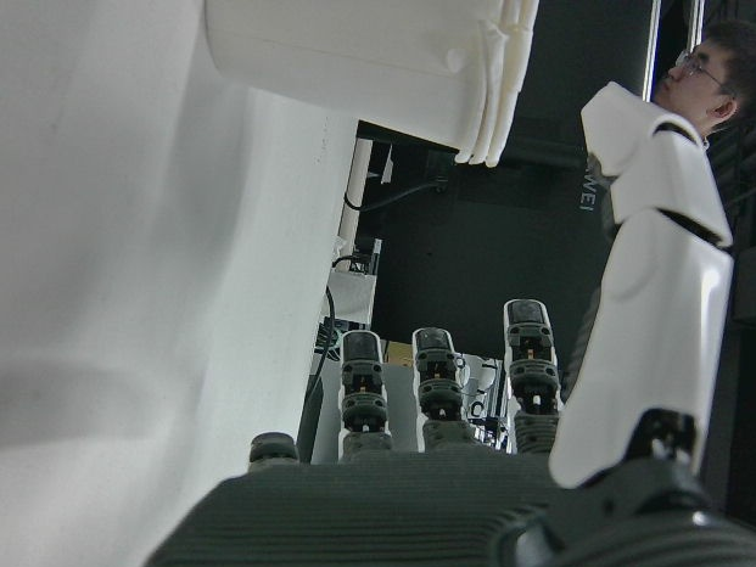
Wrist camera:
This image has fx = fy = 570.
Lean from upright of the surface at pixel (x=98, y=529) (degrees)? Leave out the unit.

90

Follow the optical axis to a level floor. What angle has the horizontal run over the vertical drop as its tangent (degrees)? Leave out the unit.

85

